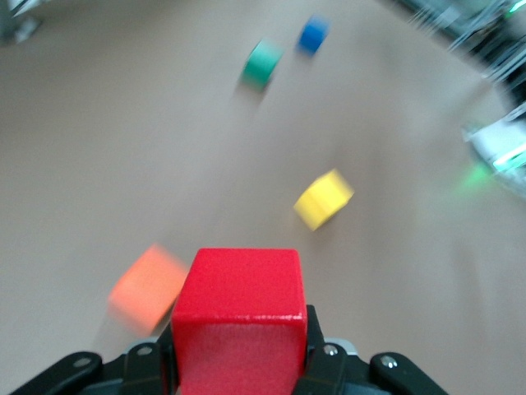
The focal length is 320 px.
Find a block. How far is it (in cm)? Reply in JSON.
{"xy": [240, 313], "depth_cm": 11.2}
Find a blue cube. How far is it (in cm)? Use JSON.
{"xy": [315, 32], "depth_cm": 73.4}
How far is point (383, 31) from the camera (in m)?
1.125
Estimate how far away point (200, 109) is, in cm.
51.4
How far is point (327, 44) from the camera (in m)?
0.861
